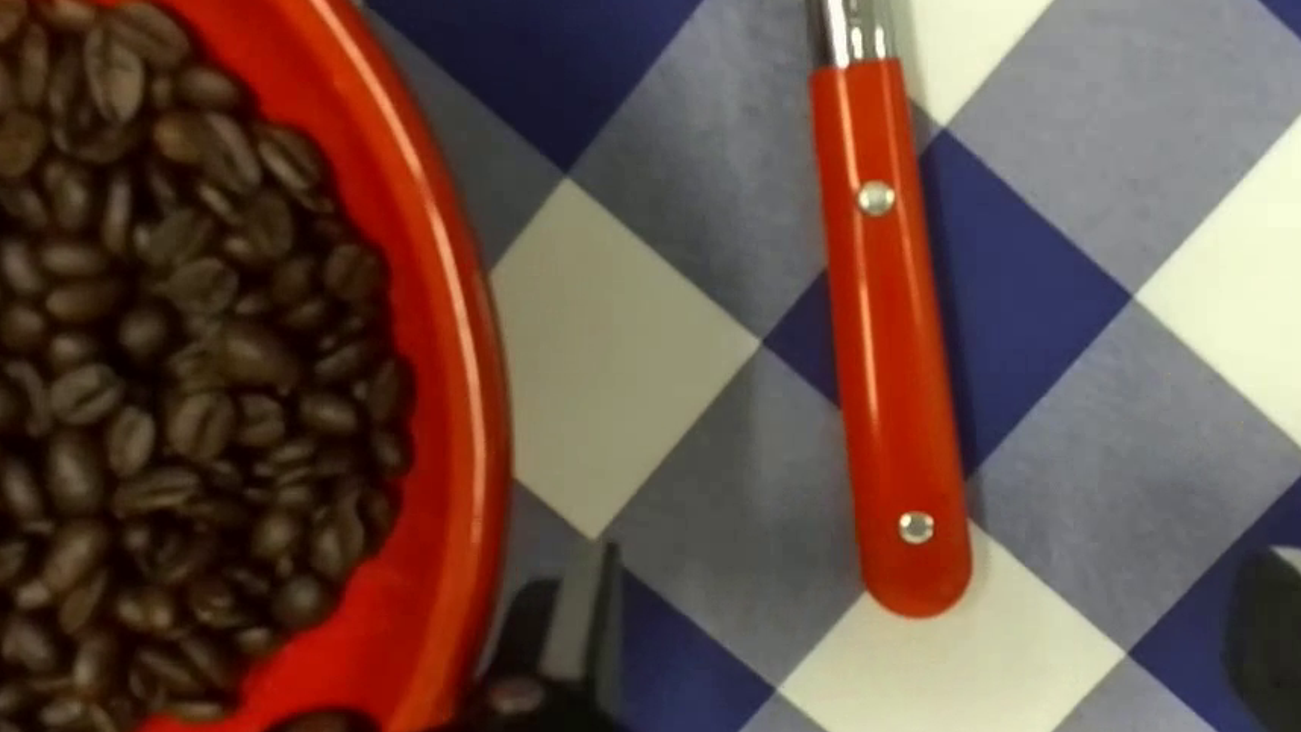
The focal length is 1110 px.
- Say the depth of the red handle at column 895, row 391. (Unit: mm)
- 167 millimeters.
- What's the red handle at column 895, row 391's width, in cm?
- 1.6 centimeters.
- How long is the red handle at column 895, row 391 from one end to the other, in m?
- 0.084 meters.
